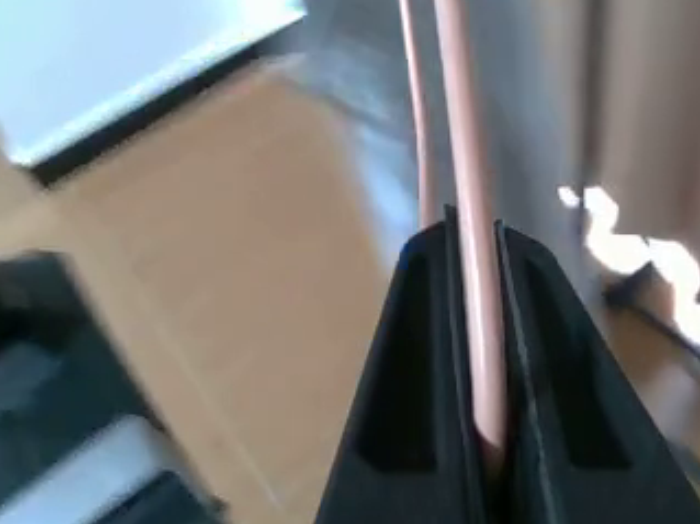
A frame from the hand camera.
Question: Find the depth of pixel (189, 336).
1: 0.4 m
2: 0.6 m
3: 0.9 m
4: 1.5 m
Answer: 4

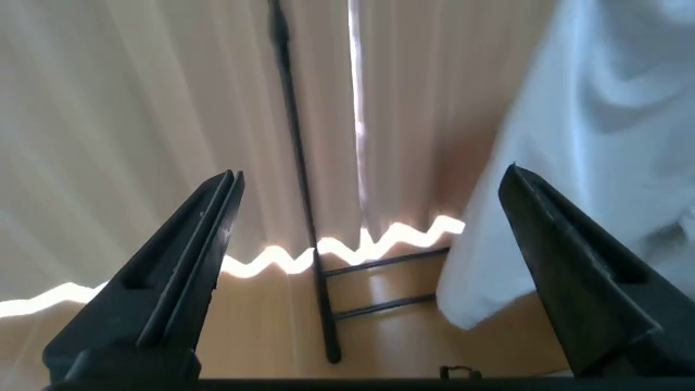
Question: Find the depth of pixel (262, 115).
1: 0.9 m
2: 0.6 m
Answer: 1

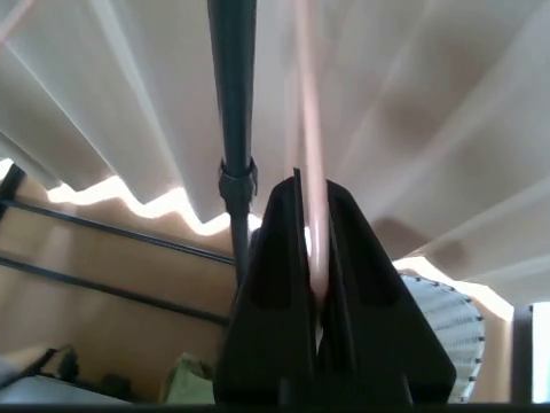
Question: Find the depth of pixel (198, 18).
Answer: 0.4 m

